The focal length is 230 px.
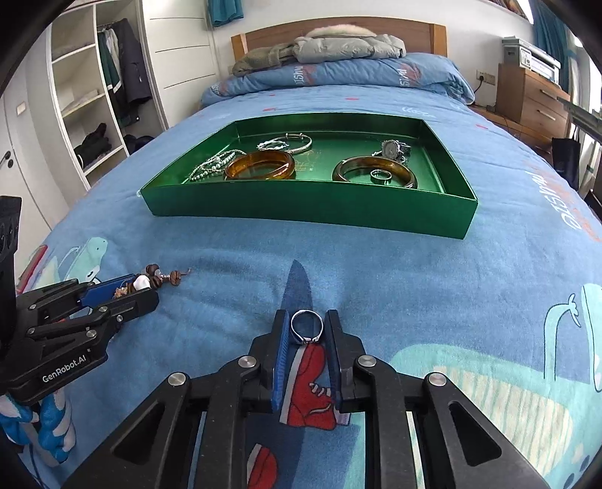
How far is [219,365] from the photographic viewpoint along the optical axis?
106mm

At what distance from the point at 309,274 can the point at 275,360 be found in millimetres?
67

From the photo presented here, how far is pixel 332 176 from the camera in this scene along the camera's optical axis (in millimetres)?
200

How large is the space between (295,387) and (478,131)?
59.6 cm

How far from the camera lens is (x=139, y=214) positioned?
229 millimetres

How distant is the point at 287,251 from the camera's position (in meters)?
0.151

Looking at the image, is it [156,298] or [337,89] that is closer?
[156,298]

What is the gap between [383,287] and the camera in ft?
0.410

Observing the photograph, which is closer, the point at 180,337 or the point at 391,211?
the point at 180,337

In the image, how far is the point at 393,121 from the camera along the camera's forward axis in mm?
275

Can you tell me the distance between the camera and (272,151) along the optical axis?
0.788ft

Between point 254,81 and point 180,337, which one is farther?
point 254,81

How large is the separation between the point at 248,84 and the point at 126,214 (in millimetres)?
1220

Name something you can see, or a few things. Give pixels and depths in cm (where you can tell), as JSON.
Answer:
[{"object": "tray", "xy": [309, 216], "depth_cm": 16.6}, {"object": "bed", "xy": [452, 286], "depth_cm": 11.8}, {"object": "watch", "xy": [393, 149], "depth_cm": 21.9}, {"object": "silver ring", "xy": [307, 327]}]

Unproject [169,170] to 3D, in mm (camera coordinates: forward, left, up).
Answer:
(222, 160, 101)

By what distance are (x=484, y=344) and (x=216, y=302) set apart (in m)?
0.157

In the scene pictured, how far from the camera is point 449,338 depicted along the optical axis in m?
0.099

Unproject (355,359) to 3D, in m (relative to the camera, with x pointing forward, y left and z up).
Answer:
(0.077, -0.018, -0.037)
